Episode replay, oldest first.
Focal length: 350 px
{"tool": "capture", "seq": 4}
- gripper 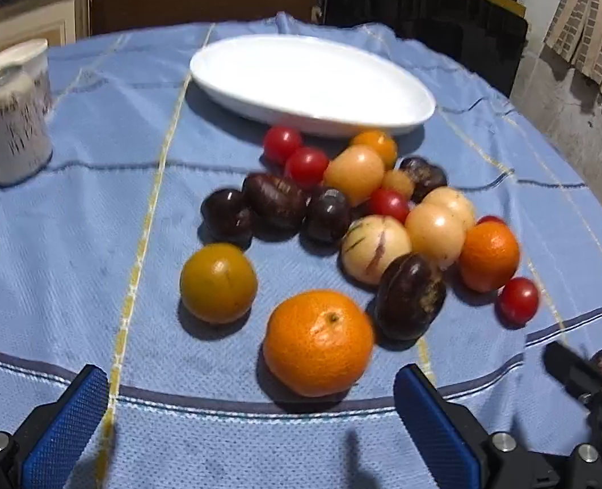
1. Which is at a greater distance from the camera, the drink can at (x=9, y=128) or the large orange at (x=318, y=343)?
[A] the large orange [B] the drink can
[B]
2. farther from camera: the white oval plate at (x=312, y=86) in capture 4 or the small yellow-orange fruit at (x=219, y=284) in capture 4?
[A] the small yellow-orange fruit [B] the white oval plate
[B]
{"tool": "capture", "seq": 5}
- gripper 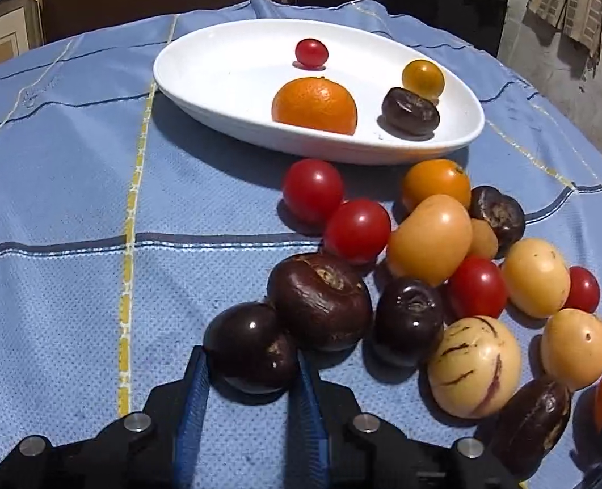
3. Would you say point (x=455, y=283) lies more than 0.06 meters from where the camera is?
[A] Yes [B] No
[A]
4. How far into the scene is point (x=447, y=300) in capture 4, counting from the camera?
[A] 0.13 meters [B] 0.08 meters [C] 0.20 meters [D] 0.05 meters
[C]
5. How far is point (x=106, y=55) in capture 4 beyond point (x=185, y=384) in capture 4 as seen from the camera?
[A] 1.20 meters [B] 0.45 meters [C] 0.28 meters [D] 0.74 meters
[C]
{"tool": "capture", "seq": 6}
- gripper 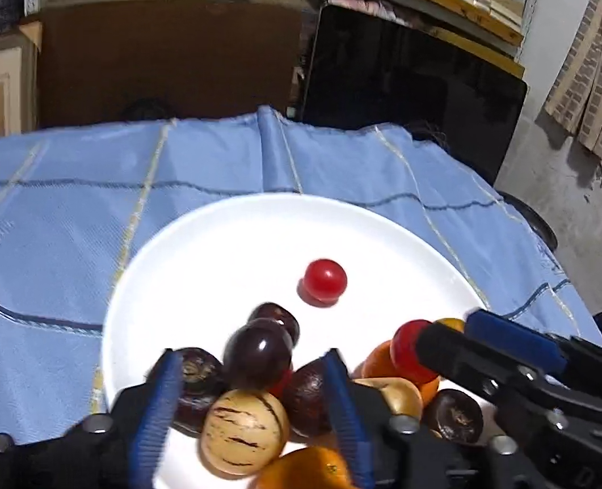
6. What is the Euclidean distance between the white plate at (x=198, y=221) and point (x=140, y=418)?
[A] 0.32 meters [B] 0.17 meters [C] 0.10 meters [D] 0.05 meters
[B]
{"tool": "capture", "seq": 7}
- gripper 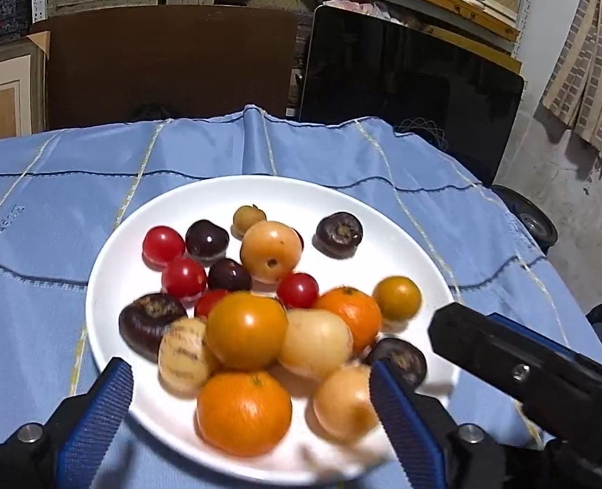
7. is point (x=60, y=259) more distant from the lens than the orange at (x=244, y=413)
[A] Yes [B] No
[A]
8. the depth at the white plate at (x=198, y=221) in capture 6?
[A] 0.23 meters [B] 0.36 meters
[A]
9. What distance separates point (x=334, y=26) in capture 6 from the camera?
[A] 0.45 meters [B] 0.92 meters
[B]
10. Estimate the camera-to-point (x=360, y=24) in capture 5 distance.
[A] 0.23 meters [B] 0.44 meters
[B]
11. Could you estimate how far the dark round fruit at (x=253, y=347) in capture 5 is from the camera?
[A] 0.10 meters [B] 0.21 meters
[A]
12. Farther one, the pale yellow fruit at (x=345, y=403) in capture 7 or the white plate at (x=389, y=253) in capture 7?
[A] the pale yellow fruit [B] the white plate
[B]
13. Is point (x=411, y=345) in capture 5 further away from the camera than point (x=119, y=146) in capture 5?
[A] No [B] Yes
[A]
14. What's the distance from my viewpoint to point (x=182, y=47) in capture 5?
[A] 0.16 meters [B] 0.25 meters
[B]
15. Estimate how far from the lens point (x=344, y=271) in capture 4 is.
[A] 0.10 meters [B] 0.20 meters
[B]
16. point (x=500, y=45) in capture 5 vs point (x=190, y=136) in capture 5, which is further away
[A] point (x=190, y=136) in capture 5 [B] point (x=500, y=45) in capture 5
[B]
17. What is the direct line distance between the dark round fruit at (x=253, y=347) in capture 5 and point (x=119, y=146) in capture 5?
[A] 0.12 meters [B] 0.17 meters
[B]
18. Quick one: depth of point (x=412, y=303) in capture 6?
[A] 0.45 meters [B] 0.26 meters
[B]
